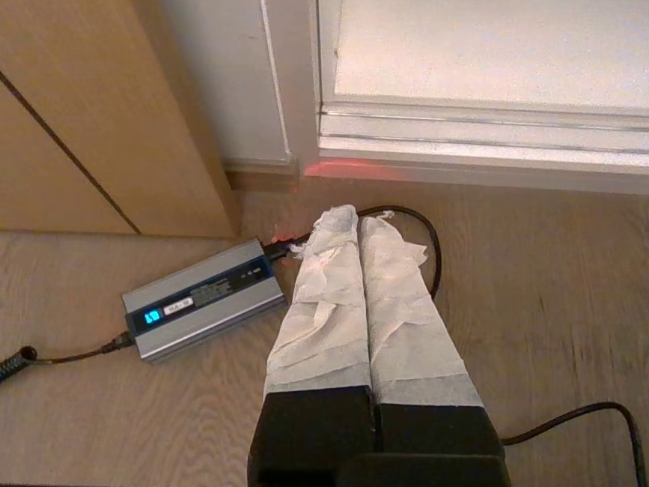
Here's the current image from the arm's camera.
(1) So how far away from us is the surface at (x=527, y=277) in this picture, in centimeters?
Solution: roughly 78.3 cm
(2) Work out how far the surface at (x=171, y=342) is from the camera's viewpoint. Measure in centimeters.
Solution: roughly 70.1 cm
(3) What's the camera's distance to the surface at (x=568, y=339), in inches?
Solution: roughly 29.3 in
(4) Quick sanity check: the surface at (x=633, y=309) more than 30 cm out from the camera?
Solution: yes
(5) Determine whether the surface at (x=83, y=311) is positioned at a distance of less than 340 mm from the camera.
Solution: no
